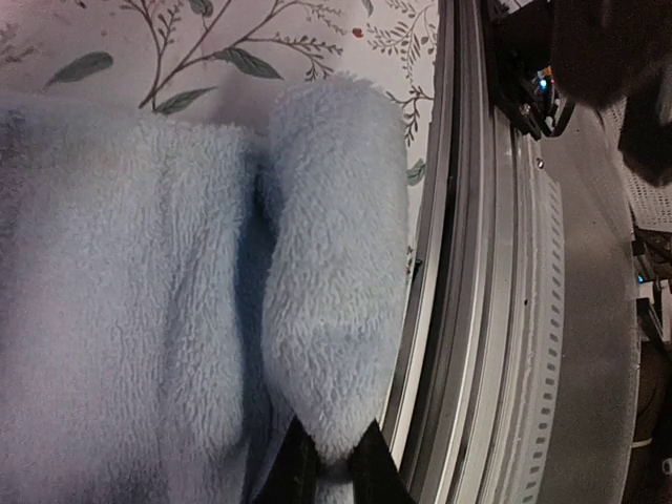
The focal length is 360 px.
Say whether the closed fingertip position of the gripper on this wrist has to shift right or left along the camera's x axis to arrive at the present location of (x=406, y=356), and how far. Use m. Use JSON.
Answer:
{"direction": "right", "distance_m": 0.037}

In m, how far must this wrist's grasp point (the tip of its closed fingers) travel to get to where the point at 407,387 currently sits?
0.09

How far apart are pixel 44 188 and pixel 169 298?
4.7cm

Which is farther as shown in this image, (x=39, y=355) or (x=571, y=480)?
(x=571, y=480)

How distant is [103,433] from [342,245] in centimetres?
8.1

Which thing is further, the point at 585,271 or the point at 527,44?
the point at 585,271

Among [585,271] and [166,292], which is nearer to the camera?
[166,292]

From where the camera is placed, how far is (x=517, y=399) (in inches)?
7.38

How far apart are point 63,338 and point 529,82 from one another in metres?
0.37

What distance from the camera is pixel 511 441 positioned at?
179 millimetres

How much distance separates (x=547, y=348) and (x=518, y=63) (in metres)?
0.24

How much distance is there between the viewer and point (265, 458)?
8.8cm

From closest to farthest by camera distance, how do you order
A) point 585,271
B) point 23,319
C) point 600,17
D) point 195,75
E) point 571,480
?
point 600,17, point 23,319, point 195,75, point 571,480, point 585,271

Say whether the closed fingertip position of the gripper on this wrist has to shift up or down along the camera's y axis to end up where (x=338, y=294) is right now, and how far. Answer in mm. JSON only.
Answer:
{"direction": "up", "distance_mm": 41}

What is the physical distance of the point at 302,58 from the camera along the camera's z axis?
0.15 meters

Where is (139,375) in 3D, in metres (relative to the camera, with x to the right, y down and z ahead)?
(-0.051, 0.034, 0.080)

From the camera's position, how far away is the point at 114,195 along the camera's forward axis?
0.275ft

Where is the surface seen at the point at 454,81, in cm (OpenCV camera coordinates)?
(8.5, -11.6, 22.2)

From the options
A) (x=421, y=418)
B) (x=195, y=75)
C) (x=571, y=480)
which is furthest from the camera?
(x=571, y=480)

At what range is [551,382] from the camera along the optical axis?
8.51 inches

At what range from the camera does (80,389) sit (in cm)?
7.2

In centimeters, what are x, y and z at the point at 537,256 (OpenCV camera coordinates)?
(14.6, 0.7, 22.8)

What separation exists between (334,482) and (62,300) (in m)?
0.08

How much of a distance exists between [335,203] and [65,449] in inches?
3.90

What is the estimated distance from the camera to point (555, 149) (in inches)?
11.94

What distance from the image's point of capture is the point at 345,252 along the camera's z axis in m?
0.09

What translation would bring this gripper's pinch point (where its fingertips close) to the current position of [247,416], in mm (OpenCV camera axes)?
(-23, -6, -6)
